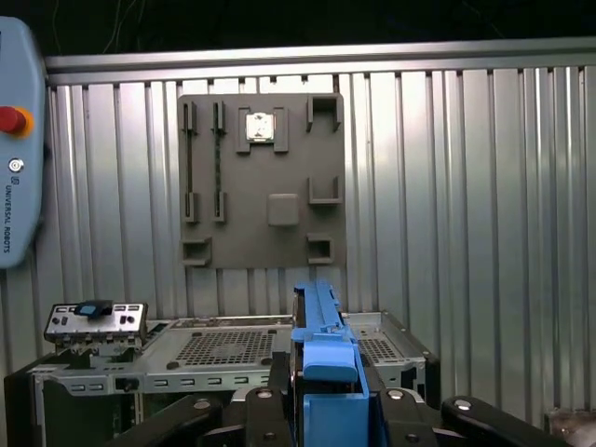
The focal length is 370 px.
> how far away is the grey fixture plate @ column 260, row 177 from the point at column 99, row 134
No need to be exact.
about 21 centimeters
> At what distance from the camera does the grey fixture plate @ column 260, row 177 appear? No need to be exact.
about 46 centimeters
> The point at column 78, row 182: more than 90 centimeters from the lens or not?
no
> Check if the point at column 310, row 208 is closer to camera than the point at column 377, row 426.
no
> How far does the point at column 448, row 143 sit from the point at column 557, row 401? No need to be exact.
about 37 centimeters
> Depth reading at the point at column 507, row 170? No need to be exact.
about 47 centimeters
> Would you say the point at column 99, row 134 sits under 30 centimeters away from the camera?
no
